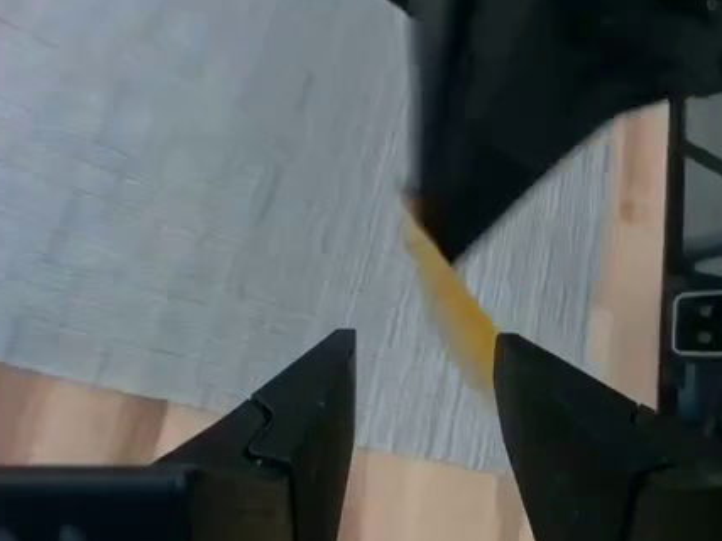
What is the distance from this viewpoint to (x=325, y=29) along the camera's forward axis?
29.4cm

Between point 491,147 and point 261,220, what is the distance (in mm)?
157

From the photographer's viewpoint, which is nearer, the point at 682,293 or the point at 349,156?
the point at 349,156

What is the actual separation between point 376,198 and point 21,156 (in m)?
0.159

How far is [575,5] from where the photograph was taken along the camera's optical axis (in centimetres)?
10.9

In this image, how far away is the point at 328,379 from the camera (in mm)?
82

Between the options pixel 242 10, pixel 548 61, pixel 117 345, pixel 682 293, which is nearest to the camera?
pixel 548 61

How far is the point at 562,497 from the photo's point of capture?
0.251 ft

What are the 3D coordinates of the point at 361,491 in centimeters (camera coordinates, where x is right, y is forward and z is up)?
(0.0, 26.5, -10.7)

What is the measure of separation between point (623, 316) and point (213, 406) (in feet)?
0.896

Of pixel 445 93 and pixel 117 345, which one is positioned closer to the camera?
pixel 445 93

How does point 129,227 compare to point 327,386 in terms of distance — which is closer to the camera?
point 327,386

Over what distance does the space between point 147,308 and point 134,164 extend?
63 mm

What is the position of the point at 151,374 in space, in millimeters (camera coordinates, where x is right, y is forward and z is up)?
(-87, 232, -43)

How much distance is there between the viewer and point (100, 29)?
24.3cm

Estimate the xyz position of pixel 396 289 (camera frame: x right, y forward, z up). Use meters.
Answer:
(0.019, 0.290, -0.010)

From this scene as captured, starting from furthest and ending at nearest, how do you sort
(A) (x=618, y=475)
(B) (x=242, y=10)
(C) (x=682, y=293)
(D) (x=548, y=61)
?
(C) (x=682, y=293)
(B) (x=242, y=10)
(D) (x=548, y=61)
(A) (x=618, y=475)

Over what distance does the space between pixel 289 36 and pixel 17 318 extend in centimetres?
18.2

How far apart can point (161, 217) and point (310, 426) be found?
0.198 metres

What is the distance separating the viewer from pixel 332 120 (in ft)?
0.943

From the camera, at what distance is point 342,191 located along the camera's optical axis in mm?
284

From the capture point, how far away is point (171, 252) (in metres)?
0.243

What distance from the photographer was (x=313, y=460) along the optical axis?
66 mm
